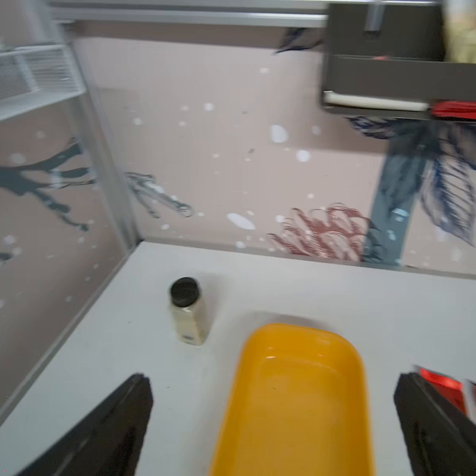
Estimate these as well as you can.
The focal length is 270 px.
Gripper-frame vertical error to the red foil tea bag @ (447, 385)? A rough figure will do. Go 27 centimetres down.
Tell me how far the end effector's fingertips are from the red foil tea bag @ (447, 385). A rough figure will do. Something like 41 centimetres.
